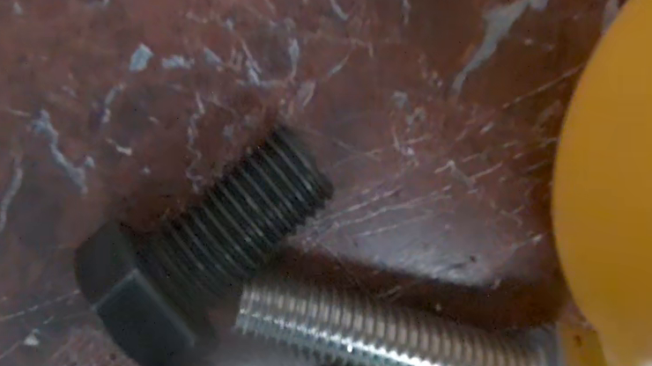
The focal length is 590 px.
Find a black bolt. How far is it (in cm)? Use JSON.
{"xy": [152, 281], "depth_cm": 8.7}
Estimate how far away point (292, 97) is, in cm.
10.2
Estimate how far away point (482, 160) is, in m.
0.107
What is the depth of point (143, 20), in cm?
9.7
